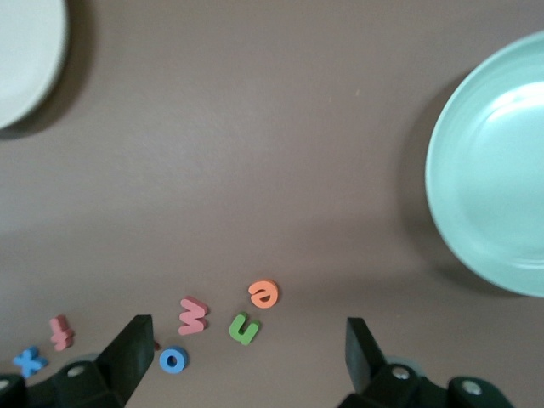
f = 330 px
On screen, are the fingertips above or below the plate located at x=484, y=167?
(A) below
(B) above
A
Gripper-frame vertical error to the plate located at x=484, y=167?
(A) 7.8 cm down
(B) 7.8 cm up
B
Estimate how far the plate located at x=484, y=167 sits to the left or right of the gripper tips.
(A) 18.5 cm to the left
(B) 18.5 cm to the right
B
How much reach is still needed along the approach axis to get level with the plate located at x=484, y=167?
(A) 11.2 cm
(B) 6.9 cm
A
